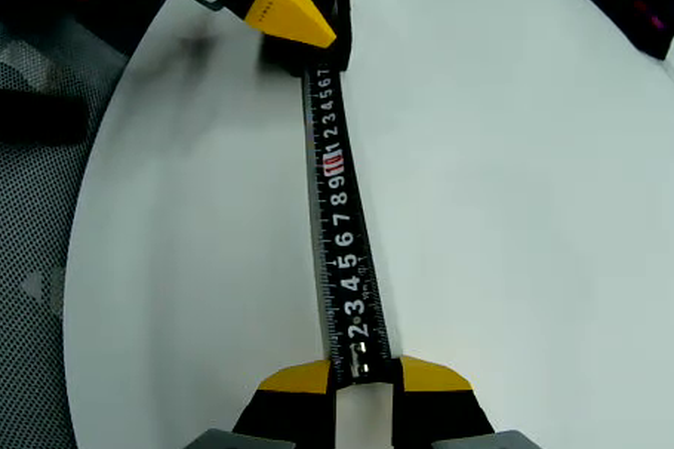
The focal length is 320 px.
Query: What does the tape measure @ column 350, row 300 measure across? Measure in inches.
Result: 0.9 in
